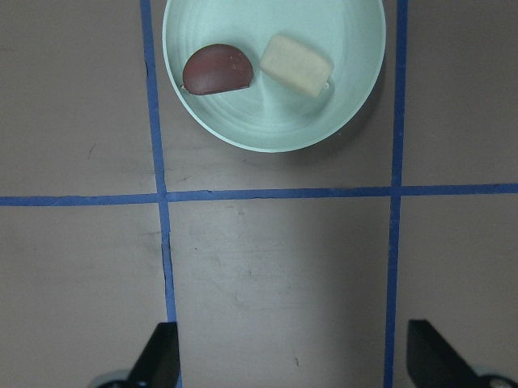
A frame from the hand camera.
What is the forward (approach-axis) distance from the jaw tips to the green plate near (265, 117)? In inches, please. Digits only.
8.7

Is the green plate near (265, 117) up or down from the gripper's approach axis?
up

